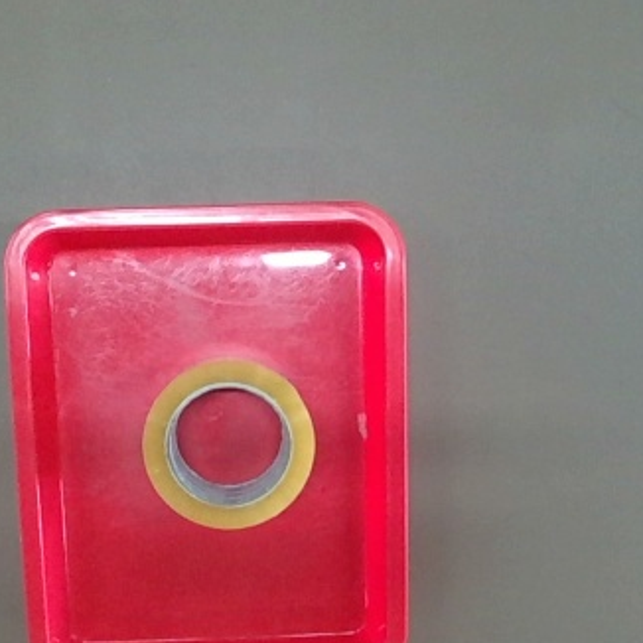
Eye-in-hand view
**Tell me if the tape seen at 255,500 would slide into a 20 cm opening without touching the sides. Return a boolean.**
true

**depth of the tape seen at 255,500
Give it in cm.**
50.5

